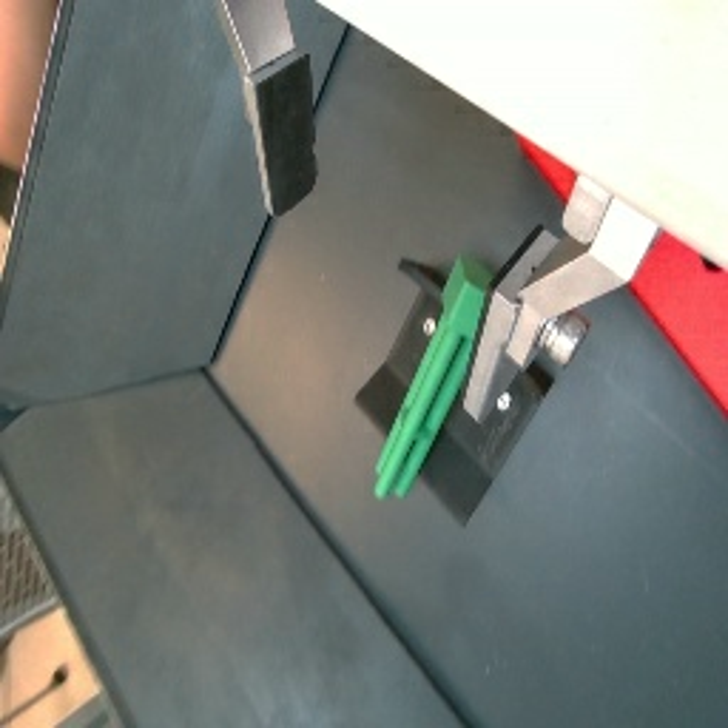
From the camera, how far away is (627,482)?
0.323 m

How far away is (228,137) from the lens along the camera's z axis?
0.421m

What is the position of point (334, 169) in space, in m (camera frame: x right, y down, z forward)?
(-0.021, -0.139, 0.423)

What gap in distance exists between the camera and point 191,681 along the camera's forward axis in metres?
0.391

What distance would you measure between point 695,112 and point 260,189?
0.421 metres

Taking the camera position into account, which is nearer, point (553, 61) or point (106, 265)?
point (553, 61)

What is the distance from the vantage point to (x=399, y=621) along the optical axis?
1.370 ft

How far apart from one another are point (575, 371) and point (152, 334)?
41.8 centimetres

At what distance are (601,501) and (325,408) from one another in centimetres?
24.6

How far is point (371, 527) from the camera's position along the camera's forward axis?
42.6 centimetres

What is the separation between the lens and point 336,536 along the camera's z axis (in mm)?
445

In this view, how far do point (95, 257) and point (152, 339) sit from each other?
3.29 inches

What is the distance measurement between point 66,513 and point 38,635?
297.5 cm

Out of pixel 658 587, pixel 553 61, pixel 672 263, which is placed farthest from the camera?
pixel 658 587

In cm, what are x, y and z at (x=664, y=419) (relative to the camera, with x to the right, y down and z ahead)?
(21.7, 2.9, 31.0)

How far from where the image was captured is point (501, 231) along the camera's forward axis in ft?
1.163

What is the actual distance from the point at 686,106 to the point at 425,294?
0.319 meters

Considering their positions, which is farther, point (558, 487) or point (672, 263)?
point (558, 487)

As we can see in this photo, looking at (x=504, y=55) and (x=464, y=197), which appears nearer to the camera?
(x=504, y=55)

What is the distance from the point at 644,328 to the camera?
1.026 ft

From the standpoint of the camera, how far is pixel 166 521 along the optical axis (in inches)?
17.50

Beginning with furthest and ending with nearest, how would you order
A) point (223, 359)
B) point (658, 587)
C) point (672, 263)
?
1. point (223, 359)
2. point (658, 587)
3. point (672, 263)

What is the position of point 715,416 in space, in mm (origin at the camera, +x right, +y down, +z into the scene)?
(242, 27, 296)
